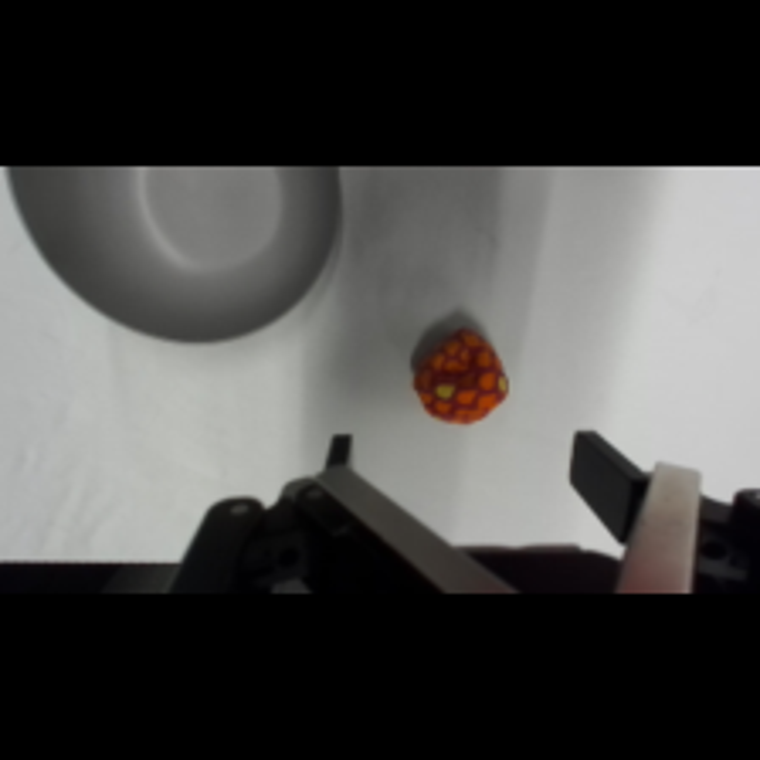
Q1. What width must the gripper clear to close on the red ball? (Unit: centimeters) Leave out the unit.
A1. 5.9

Q2. What's the spatial distance between the red ball near (463, 378) and the grey bowl near (178, 245)? (Unit: centimeters) Leave out the unit.
A2. 21.7

